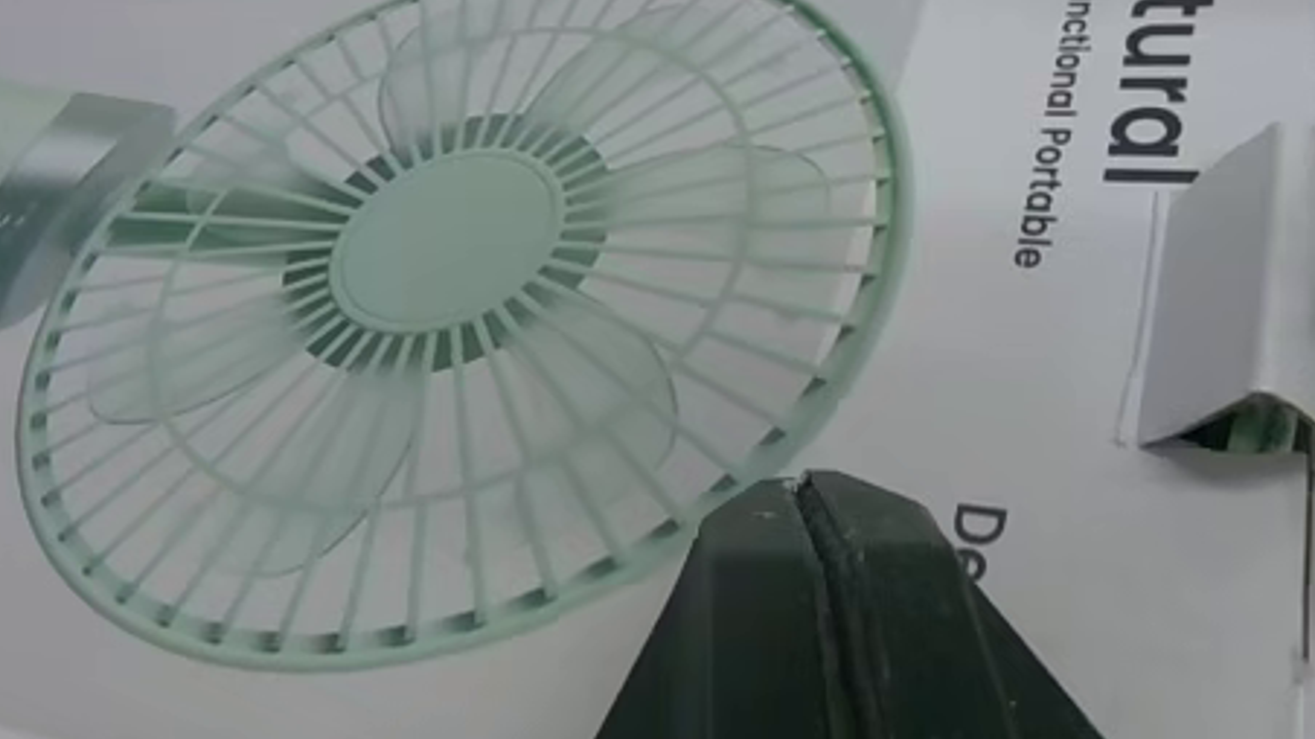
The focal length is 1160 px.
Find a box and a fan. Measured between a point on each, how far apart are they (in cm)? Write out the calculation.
Box: pixel (274, 461), depth ≈ 12.9 cm
Fan: pixel (516, 272), depth ≈ 13.5 cm
Difference across the image ≈ 3.4 cm
Depth difference = 13.5 − 12.9 = 0.6 cm
Total distance = √(difference across the image² + depth difference²) = √(3.4² + 0.6²) = 3.5 cm
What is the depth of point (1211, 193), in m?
0.115
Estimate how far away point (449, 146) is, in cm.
15.0
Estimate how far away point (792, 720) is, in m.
0.067
